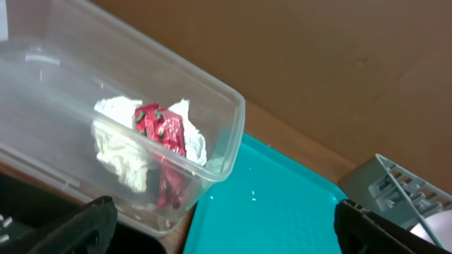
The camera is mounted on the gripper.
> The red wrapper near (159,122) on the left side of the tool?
Yes.
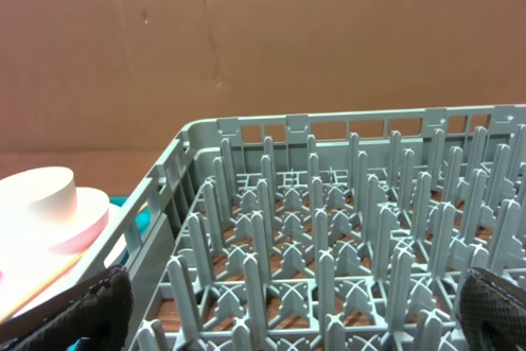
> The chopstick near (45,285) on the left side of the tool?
Yes.
